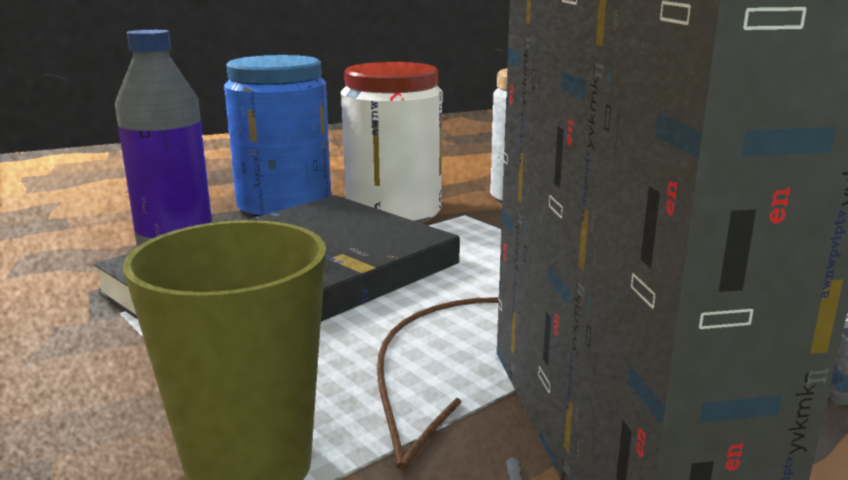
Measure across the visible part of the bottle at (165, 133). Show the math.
True size ~ 6.0 cm
Endpoints: (120, 140), (201, 129)
Size in the image = sqrt((201 - 120)**2 + (140 - 129)**2) = 82 px
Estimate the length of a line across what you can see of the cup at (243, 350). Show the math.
True size ~ 6.8 cm
Endpoints: (147, 350), (318, 350)
Size in the image = 318 - 147 = 171 px
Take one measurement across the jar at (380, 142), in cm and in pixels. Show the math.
True size ~ 8.5 cm
Endpoints: (343, 142), (441, 142)
Size in the image = 441 - 343 = 98 px
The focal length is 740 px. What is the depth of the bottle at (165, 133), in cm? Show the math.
Distance = focal length * true size / size in the image = 740 * 6.0 / 82 = 54.1 cm
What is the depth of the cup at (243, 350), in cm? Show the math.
Distance = focal length * true size / size in the image = 740 * 6.8 / 171 = 29.4 cm
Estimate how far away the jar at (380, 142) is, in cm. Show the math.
Distance = focal length * true size / size in the image = 740 * 8.5 / 98 = 64.2 cm
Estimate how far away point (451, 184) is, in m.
0.774
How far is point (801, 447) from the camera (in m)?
0.247
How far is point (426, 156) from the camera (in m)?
0.637
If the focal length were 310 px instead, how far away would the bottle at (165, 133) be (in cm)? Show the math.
Distance = focal length * true size / size in the image = 310 * 6.0 / 82 = 22.7 cm
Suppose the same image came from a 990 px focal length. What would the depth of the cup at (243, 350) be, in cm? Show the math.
Distance = focal length * true size / size in the image = 990 * 6.8 / 171 = 39.4 cm
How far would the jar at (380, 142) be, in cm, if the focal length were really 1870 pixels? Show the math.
Distance = focal length * true size / size in the image = 1870 * 8.5 / 98 = 162.2 cm
